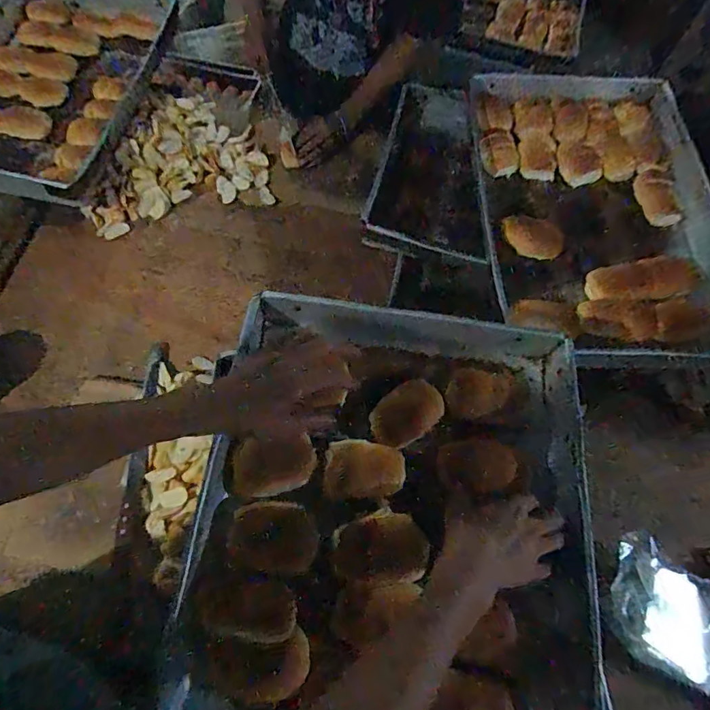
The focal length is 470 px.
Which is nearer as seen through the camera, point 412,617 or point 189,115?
point 412,617

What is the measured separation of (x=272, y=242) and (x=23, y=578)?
0.728 metres

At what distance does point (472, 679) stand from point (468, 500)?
17.4 centimetres

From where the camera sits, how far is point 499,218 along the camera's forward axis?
0.860 metres

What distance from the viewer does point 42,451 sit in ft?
2.515

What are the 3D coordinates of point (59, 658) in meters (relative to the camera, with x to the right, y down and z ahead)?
(-0.417, 0.430, 0.602)

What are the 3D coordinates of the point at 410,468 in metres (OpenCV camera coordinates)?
(0.062, 0.132, 0.536)

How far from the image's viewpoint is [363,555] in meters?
0.505

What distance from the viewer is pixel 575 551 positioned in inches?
18.34

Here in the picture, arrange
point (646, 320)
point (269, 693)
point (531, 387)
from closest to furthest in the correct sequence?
point (269, 693) < point (531, 387) < point (646, 320)

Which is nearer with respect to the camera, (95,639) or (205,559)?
(205,559)

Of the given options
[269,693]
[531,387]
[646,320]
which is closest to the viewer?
[269,693]

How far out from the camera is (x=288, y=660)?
1.517 feet

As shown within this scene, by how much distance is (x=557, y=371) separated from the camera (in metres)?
0.600

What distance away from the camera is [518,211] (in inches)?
34.39

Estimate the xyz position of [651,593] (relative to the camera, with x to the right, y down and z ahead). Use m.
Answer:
(0.404, 0.330, 0.651)

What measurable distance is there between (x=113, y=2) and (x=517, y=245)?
1.035 m

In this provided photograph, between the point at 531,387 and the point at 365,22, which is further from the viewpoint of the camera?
the point at 365,22

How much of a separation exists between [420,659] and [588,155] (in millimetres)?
894

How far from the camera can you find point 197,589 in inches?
18.74

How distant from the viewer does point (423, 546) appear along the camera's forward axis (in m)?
0.502

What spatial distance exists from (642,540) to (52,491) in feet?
3.008

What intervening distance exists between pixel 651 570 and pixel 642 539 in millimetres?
43
